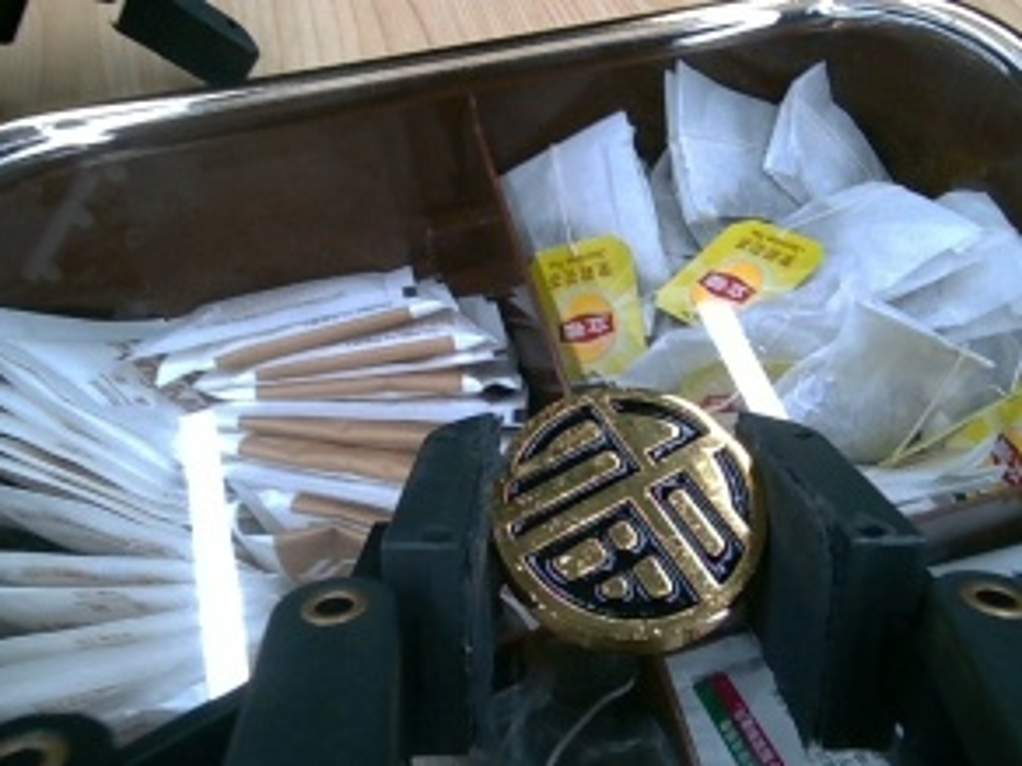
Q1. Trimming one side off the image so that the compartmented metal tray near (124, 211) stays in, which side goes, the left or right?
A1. Right.

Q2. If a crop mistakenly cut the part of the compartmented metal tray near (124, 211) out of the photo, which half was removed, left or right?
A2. Left.

